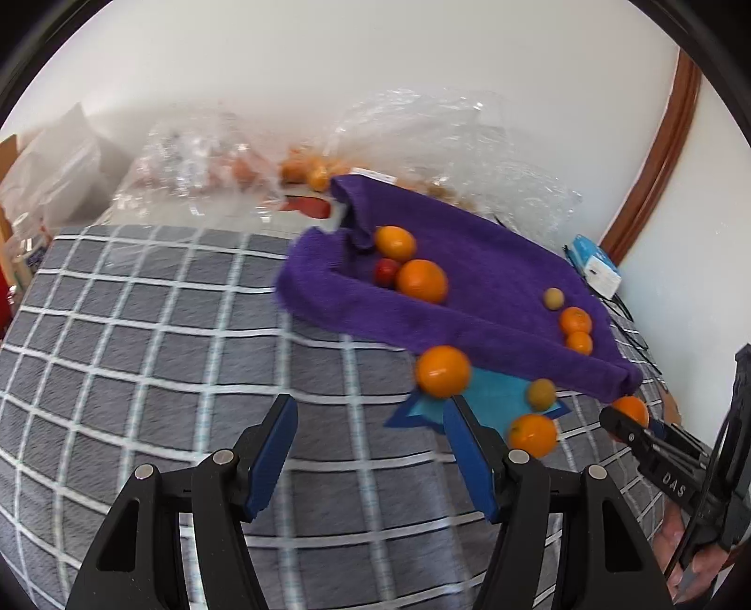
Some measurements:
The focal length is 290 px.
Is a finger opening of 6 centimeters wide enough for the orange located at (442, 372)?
yes

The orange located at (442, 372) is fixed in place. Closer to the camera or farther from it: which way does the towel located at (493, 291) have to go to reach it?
closer

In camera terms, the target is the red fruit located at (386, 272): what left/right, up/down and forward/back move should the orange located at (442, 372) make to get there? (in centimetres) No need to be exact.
left by 3 centimeters; up by 7 centimeters; forward by 5 centimeters

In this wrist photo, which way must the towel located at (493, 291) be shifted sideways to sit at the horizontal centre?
left

